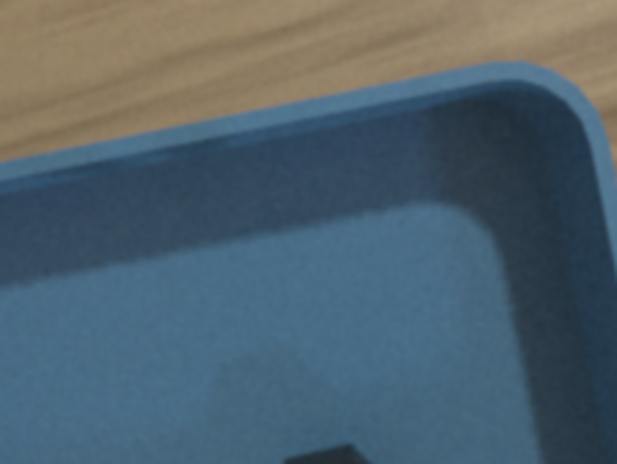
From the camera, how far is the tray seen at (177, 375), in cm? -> 21.9 cm
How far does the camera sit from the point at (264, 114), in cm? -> 17.9 cm
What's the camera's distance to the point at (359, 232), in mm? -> 217 mm
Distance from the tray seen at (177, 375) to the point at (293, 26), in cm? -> 8.0 cm
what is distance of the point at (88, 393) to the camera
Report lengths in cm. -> 22.0 cm
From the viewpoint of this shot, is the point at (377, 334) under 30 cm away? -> yes
